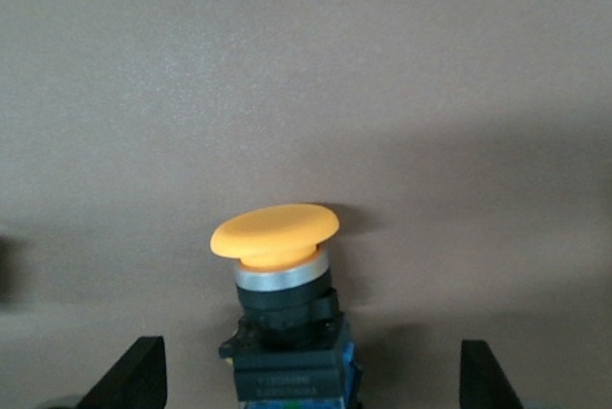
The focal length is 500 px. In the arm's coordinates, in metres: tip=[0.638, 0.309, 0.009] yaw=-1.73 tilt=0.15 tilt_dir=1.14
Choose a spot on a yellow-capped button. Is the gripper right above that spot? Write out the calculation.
Yellow-capped button: pixel (275, 238)
Going straight down, the gripper lands at: (319, 352)
Gap right in the image ≈ -0.008 m
Gap up in the image ≈ 0.042 m
Image right, in the arm's axes = (cos(yaw), sin(yaw)) = (cos(-1.73), sin(-1.73)) = (-0.159, -0.987)
Image up, in the arm's axes = (-sin(yaw), cos(yaw)) = (0.987, -0.159)
Move = gap right × image right + gap up × image up = -0.008 × (-0.159, -0.987) + 0.042 × (0.987, -0.159) = (0.043, 0.001) m
Goal = tip + move = (0.638, 0.309) + (0.043, 0.001) = (0.681, 0.310) m
Length of the move = √(0.043² + 0.001²) = 0.043 m
Lined up (within 0.02 m)? 0.043 ≥ 0.02, so no
